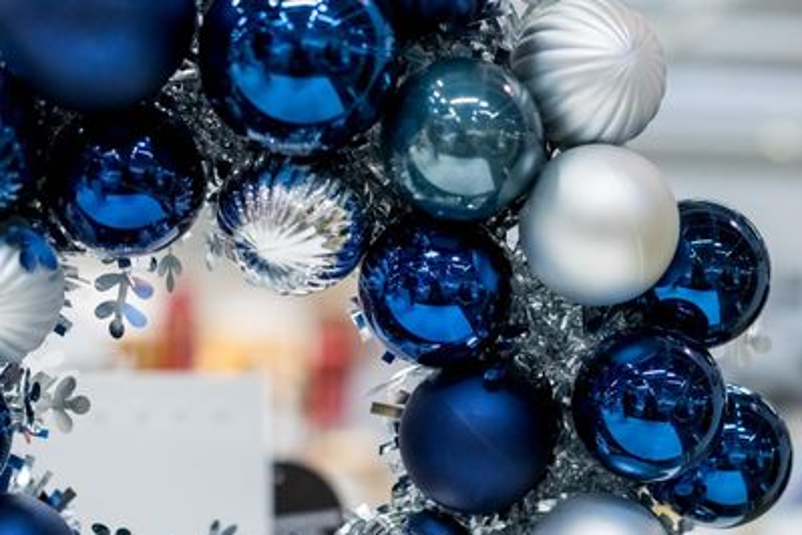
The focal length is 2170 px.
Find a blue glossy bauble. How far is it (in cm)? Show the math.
Position in the image: (463, 139)
Endpoints: (411, 202), (515, 79)
Size in the image = sqrt((515 - 411)**2 + (202 - 79)**2) = 161 px
Physical size ~ 6.0 cm
Depth = focal length * physical size / size in the image = 2170 * 6.0 / 161 = 80.9 cm
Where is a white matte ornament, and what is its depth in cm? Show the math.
Position in the image: (599, 226)
Endpoints: (571, 300), (630, 151)
Size in the image = sqrt((630 - 571)**2 + (300 - 151)**2) = 160 px
Physical size ~ 6.0 cm
Depth = focal length * physical size / size in the image = 2170 * 6.0 / 160 = 81.4 cm
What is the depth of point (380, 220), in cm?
84.9
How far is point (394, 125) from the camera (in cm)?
81.5
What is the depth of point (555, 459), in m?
0.87
